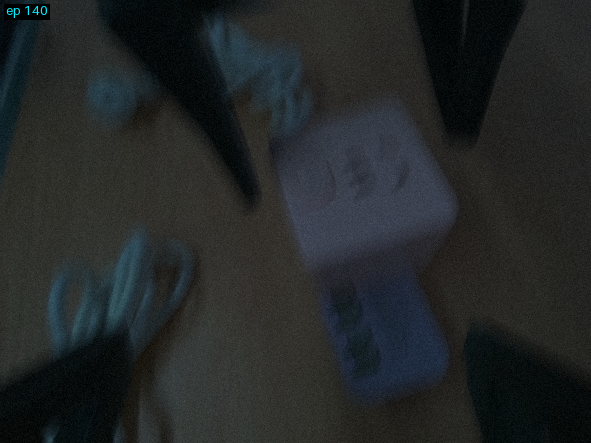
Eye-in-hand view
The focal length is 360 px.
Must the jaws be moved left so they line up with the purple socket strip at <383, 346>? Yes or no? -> No.
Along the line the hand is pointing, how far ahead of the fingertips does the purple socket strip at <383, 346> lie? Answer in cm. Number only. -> 5.3
